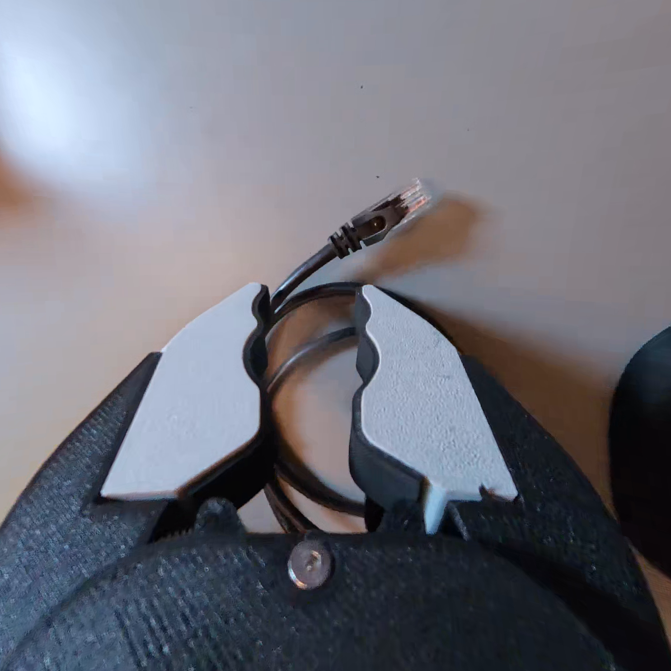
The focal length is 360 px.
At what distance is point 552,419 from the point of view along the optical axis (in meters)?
0.168

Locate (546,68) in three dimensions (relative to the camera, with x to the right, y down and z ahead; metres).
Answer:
(0.075, -0.096, 0.131)

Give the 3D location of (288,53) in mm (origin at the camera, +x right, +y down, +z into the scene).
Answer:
(-19, -111, 135)

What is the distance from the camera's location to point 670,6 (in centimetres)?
12.3

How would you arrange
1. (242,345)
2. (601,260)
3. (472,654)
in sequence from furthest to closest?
(601,260) > (242,345) > (472,654)

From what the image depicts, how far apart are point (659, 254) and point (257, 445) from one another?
0.539 ft

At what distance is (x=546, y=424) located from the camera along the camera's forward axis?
0.169 m

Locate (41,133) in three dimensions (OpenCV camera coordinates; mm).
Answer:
(-135, -92, 152)

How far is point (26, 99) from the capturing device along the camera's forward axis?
148 mm

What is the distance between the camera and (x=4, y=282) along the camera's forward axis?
174 mm

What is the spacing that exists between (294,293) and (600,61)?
13.9 cm

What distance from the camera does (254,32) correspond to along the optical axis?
134 mm

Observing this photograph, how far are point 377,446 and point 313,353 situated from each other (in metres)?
0.099

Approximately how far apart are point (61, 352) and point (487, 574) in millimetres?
211

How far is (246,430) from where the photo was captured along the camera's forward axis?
0.073m

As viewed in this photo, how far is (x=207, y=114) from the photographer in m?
0.144

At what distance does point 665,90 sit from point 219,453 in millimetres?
184

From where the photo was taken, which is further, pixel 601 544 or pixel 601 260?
pixel 601 260

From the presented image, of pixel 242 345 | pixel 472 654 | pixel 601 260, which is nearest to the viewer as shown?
pixel 472 654

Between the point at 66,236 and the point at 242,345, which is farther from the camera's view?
the point at 66,236

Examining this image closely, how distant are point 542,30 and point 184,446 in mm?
174

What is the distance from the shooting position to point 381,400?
82mm
